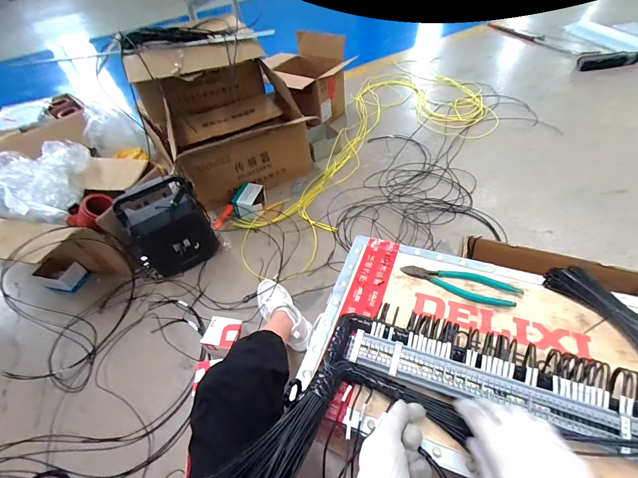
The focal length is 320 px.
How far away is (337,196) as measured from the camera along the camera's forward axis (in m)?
1.32

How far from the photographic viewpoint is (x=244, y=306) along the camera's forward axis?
1.00 metres

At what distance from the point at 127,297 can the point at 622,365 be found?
1230 mm

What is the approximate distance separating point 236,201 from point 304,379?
2.974 feet

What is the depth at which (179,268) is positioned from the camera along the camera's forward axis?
1092mm

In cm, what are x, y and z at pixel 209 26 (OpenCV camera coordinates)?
(-48.1, -93.3, 139.3)

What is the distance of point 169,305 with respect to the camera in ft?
3.25

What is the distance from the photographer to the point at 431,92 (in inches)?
76.67

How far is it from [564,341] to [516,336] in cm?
6.4

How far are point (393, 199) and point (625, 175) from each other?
94.0cm

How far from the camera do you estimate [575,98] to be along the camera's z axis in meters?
1.89

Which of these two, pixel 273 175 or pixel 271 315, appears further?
pixel 273 175

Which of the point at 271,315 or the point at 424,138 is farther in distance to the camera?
the point at 424,138

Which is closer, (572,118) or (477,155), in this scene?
(477,155)

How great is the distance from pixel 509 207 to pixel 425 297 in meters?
0.91

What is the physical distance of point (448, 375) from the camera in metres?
0.40

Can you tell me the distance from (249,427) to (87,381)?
67.1cm

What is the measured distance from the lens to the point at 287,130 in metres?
1.31

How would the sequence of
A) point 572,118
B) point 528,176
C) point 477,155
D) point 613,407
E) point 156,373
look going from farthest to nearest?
point 572,118 → point 477,155 → point 528,176 → point 156,373 → point 613,407

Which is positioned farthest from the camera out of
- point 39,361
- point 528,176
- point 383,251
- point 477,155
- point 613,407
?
point 477,155

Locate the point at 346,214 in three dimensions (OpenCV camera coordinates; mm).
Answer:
(107, -97, 1253)

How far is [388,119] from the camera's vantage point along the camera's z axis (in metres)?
1.80

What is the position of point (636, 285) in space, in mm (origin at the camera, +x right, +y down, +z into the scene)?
(706, 103, 706)
